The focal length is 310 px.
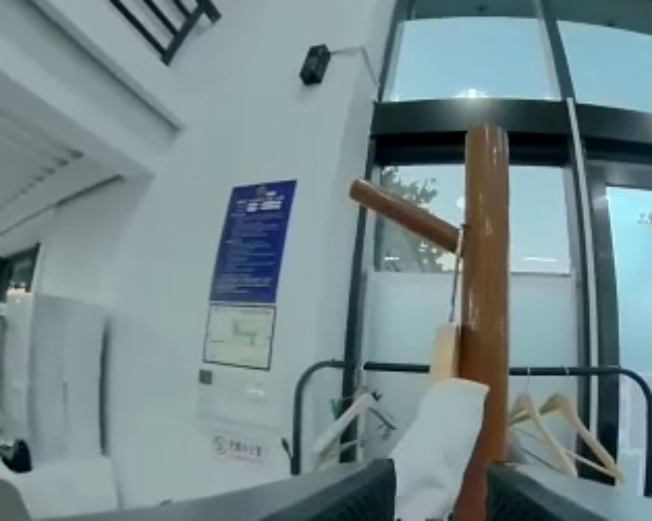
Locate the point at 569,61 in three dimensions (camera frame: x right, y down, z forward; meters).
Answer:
(1.190, -1.159, 1.237)

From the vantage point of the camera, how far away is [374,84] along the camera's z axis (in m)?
1.497

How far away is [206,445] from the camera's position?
3.565 feet

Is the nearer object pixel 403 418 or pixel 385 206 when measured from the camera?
pixel 385 206

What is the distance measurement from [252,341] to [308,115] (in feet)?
2.914

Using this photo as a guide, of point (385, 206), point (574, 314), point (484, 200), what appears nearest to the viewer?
point (484, 200)

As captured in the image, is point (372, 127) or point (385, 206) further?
point (372, 127)

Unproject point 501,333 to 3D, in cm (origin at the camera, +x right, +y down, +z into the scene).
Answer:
(10.2, 4.3, 16.3)

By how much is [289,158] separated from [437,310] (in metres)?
0.820

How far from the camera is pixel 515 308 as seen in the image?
1050 mm

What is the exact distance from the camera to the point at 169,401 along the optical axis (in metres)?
1.183

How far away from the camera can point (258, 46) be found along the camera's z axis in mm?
1618

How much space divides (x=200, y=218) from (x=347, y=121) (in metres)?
0.699

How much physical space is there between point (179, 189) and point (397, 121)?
102.5 centimetres

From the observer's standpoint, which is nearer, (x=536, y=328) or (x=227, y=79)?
(x=536, y=328)

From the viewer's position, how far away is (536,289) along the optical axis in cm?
103.8

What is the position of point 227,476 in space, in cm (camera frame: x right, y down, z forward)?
(-40.5, 74.4, 102.5)

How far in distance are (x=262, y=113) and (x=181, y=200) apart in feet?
1.664

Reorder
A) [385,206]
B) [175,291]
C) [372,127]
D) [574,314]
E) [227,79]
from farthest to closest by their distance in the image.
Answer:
[227,79]
[372,127]
[175,291]
[574,314]
[385,206]

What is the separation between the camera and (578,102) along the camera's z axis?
3.562 feet

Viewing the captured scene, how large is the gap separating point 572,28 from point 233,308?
2343 mm

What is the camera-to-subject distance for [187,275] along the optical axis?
4.245ft

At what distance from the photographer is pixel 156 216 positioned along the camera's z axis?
4.950 ft
